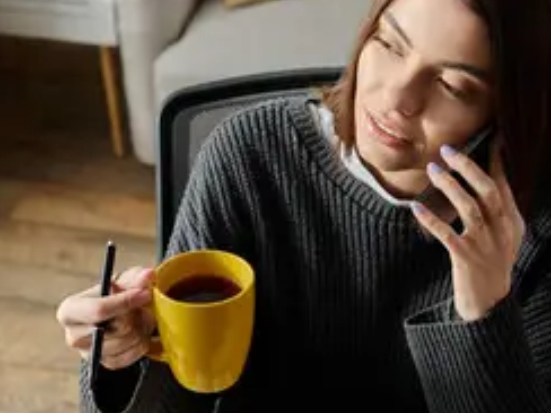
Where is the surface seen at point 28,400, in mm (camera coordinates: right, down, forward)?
(-448, 352, 2331)

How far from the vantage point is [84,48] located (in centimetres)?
338

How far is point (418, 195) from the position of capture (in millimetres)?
1208

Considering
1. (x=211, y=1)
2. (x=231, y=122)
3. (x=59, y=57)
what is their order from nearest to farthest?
(x=231, y=122), (x=211, y=1), (x=59, y=57)

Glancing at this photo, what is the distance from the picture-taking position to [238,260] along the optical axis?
104cm

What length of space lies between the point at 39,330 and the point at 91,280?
0.17m

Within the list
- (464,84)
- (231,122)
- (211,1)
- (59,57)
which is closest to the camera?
(464,84)

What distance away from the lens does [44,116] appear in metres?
3.19

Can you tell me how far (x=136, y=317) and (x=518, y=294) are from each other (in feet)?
1.21

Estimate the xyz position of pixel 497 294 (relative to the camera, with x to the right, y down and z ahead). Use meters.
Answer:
(0.19, 0.08, 1.10)

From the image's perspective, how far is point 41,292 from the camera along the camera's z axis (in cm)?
260

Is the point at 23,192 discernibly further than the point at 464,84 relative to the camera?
Yes

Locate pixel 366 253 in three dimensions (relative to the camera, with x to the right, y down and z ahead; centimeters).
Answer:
(9, 5, 126)

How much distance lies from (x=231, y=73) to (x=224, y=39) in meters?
0.11

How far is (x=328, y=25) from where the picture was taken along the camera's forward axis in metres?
2.68

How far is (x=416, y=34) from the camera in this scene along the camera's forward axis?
3.52 ft

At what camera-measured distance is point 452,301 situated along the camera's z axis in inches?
46.9

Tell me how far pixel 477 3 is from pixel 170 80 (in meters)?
1.64

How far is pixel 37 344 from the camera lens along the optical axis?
246cm

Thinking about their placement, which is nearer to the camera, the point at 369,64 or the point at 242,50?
the point at 369,64

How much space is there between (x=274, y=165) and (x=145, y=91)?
1516 millimetres

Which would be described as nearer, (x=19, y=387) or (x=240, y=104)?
(x=240, y=104)

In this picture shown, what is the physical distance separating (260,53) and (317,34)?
0.41 feet
